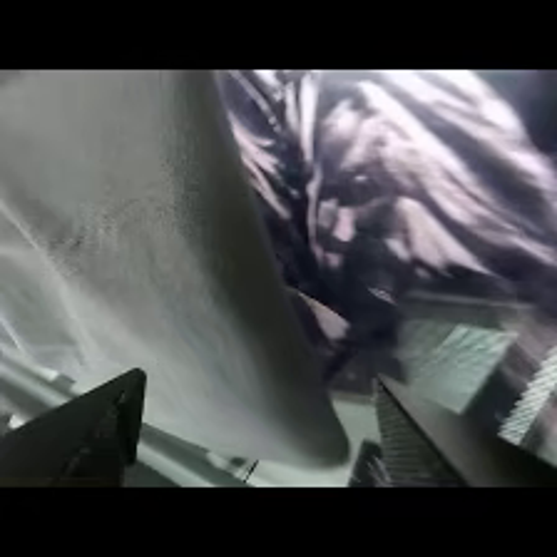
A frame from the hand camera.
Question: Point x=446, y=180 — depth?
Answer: 15.7 centimeters from the camera.

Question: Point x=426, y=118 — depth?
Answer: 15.1 centimeters from the camera.

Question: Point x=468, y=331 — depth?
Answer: 18.4 centimeters from the camera.

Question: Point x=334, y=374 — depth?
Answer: 25.8 centimeters from the camera.

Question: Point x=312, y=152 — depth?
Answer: 18.6 centimeters from the camera.

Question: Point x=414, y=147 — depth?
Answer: 15.8 centimeters from the camera.

